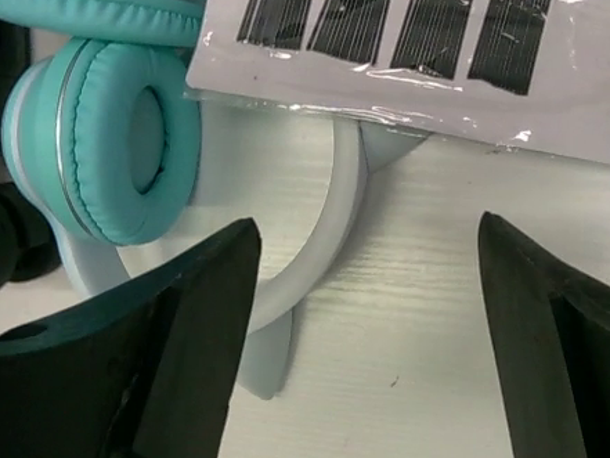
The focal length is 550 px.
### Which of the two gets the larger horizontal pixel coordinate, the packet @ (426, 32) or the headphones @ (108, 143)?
the packet

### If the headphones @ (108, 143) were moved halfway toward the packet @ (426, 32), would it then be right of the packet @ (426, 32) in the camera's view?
no

